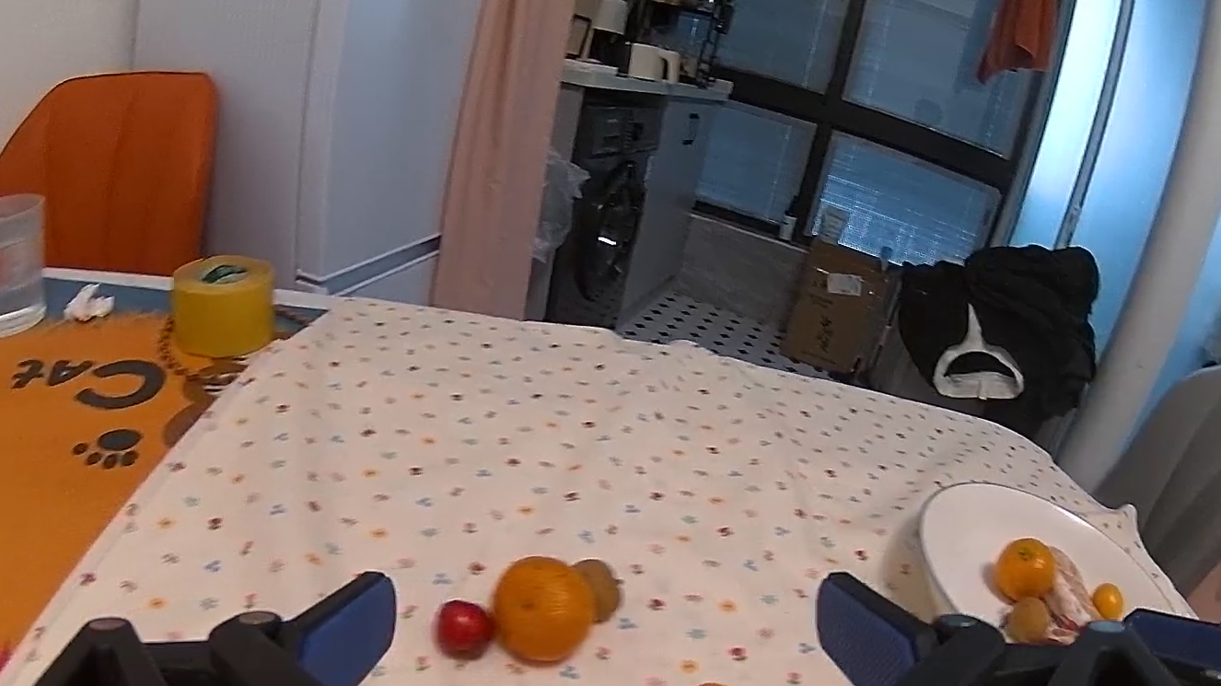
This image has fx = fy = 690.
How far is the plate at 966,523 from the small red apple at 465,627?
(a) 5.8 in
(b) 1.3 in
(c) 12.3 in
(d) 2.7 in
(c)
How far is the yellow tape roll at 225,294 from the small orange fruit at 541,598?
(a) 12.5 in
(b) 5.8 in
(a)
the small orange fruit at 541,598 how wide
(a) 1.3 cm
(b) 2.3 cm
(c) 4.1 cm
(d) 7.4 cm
(c)
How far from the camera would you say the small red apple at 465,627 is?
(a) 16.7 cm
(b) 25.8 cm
(b)
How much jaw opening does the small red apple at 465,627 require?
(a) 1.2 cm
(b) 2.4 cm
(b)
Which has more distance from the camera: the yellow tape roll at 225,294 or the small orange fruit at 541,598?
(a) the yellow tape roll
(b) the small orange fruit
(a)
